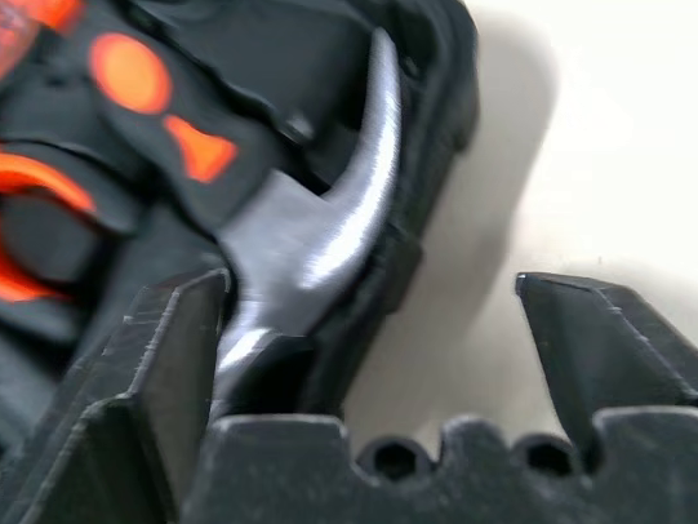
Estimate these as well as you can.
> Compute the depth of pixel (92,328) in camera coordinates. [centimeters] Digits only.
13.1
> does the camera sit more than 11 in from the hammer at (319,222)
no
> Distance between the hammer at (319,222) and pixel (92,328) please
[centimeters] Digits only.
6.7
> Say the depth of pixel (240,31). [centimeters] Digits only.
14.5
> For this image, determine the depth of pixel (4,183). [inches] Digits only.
6.1
